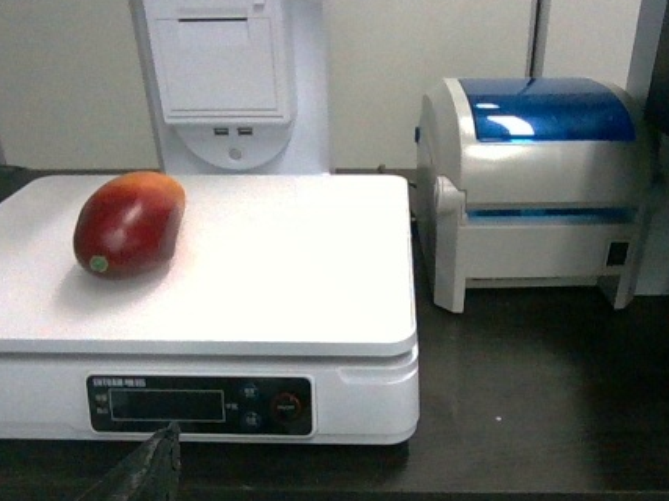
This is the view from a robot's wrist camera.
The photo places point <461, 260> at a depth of 0.51 metres.
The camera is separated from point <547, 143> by 0.48 metres.
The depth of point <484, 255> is 0.51 metres.
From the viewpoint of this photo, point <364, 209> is 0.53 metres away.
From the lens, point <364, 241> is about 0.47 metres away.
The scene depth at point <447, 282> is 0.53 metres.
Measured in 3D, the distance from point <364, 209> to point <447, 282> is 0.09 metres.
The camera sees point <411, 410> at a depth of 0.38 metres.
